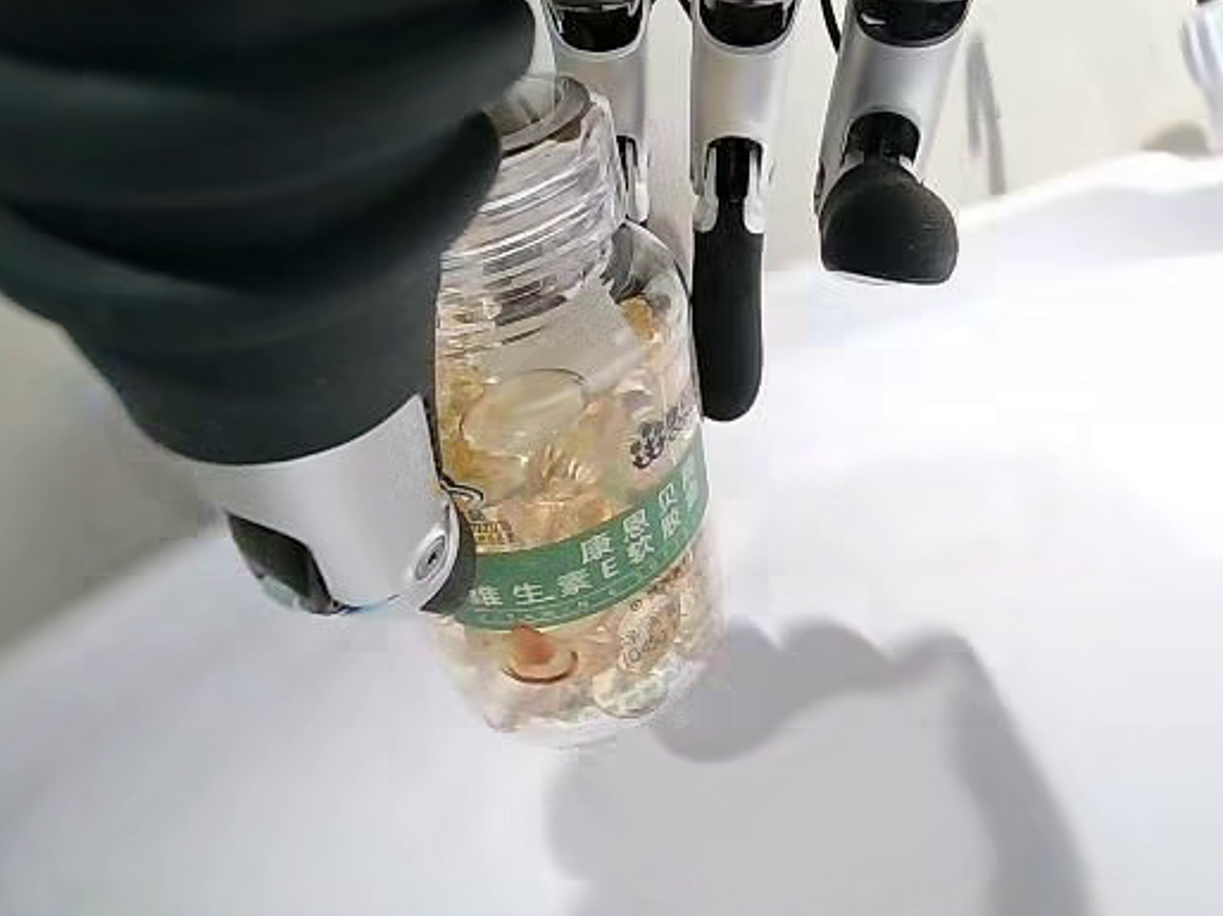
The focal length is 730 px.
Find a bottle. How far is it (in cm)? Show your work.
Position in the image: (588, 622)
Edge pixels: (578, 84), (578, 741)
Size in pixels = 741 - 84 = 657 px
True size ~ 10.1 cm
Depth = focal length * true size / size in pixels = 730 * 10.1 / 657 = 11.2 cm
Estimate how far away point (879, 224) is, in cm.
9.5
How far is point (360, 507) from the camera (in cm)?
6.4
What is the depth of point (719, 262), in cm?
11.4
